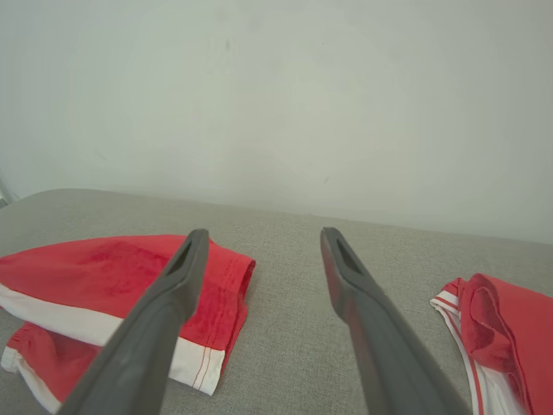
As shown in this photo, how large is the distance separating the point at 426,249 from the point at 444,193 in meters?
0.19

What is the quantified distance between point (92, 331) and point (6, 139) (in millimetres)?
861

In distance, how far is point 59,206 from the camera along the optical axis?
0.50 meters

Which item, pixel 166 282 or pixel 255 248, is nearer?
pixel 166 282

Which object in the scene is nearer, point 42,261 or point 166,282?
point 166,282

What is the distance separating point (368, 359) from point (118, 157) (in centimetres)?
74.7

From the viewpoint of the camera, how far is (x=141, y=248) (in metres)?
0.28

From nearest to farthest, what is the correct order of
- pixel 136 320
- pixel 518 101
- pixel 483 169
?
1. pixel 136 320
2. pixel 518 101
3. pixel 483 169

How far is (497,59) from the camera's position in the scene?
389 millimetres

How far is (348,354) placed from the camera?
0.25m

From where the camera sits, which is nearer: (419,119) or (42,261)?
(42,261)

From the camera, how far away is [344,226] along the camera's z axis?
42.7cm

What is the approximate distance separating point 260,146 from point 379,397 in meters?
0.53

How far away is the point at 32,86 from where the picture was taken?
25.21 inches

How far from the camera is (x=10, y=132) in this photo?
2.439 ft

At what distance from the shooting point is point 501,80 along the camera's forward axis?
0.40 metres

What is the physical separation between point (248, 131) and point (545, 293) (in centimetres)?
49.3

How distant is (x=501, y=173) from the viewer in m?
0.46

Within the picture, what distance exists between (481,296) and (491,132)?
30.7 cm

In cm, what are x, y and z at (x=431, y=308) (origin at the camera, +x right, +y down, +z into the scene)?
(15.7, 10.3, 28.7)

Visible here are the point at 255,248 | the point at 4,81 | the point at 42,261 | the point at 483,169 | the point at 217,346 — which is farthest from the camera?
the point at 4,81

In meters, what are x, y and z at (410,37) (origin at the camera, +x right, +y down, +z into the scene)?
(0.194, -0.247, 0.404)

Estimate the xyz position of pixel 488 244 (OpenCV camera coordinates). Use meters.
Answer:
(0.292, 0.051, 0.386)
